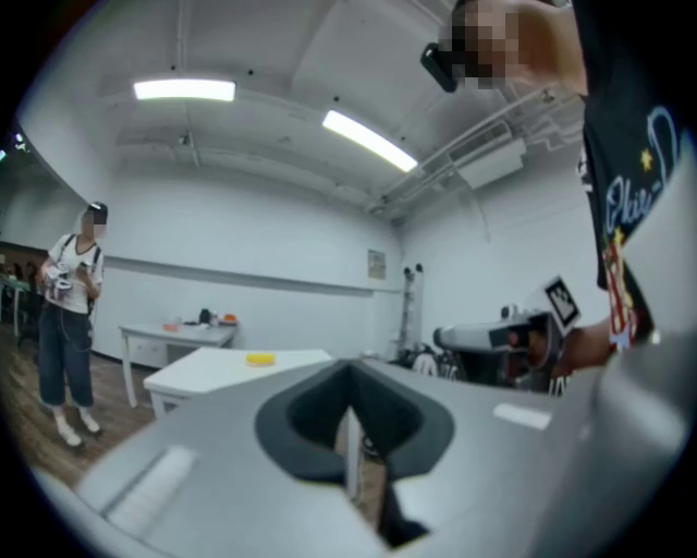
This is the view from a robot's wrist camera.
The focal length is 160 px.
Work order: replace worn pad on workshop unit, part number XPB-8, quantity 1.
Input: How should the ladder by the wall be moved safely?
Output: Carry it upright with a firm grip
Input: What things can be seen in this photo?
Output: There are two people, white tables, a yellow object, a ladder, ceiling lights, a black-and-white marker and a gripper.
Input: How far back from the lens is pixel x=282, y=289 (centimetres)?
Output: approx. 231 centimetres
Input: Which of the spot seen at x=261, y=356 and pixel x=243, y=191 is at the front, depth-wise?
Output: the spot seen at x=261, y=356
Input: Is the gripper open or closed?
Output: The gripper's dark jaws look closed, with their tips meeting.
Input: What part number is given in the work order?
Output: The part number is XPB-8.
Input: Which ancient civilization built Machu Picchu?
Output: The Inca
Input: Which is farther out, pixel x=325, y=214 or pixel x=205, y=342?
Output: pixel x=325, y=214
